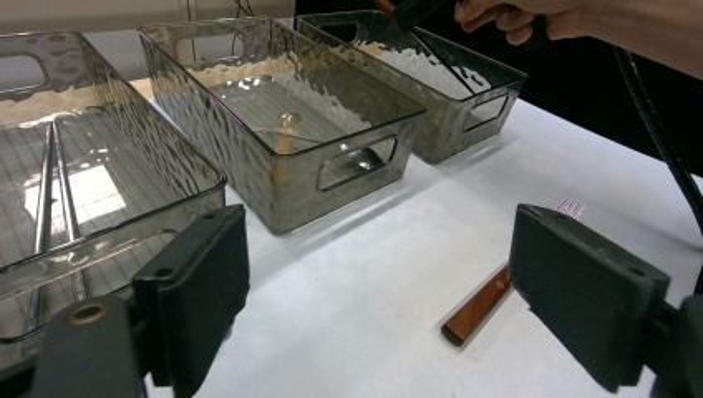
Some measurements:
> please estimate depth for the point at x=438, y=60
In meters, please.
Estimated at 0.494 m.
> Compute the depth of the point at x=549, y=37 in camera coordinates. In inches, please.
It's roughly 13.0 in from the lens.
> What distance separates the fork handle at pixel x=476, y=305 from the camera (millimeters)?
The depth is 247 mm.
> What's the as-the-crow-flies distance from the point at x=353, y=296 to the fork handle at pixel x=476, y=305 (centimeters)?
Best guess: 8.5 cm.
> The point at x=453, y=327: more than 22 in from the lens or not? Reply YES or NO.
NO
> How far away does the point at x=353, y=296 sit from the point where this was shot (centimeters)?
Depth: 24.9 cm.
